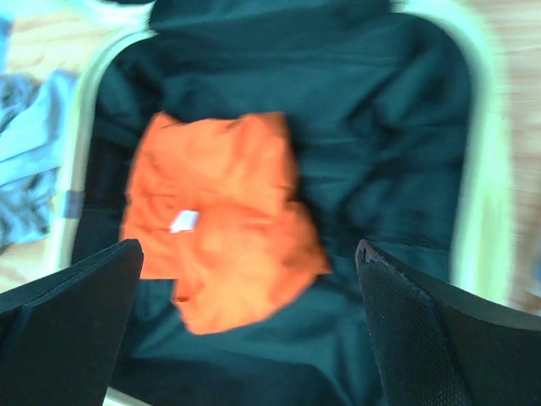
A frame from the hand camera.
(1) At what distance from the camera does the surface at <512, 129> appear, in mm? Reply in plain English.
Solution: The depth at the surface at <512, 129> is 342 mm.
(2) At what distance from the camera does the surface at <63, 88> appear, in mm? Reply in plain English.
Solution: The depth at the surface at <63, 88> is 528 mm.
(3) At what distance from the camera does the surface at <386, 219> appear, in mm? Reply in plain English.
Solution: The depth at the surface at <386, 219> is 340 mm.
